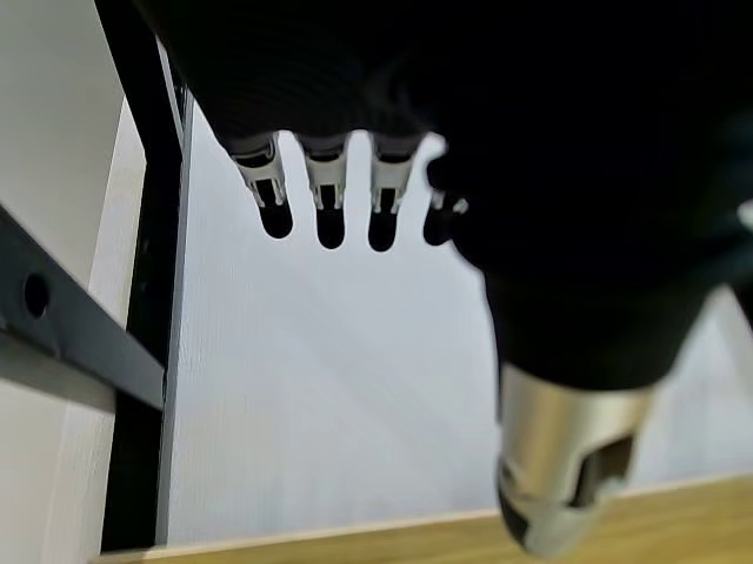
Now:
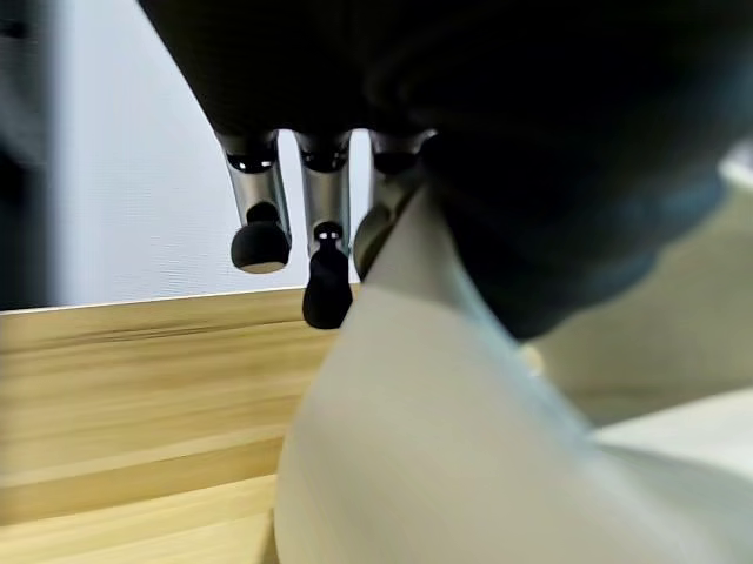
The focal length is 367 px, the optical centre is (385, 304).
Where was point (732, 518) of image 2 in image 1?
out of view
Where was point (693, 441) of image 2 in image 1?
out of view
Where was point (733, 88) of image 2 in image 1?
on the gripper
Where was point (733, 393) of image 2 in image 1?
out of view
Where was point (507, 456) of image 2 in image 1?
out of view
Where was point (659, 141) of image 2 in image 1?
on the gripper
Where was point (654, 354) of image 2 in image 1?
out of view
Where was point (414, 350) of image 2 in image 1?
out of view
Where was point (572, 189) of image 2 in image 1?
on the gripper
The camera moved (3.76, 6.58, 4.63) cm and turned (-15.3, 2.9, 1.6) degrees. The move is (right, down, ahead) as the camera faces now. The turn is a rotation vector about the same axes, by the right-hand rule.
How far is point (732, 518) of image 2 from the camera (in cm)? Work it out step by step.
Same point in image 1: out of view, so can't triangulate
Depth ≈ 12.1 cm
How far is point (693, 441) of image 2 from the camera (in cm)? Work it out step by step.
Same point in image 1: out of view, so can't triangulate
Depth ≈ 13.3 cm
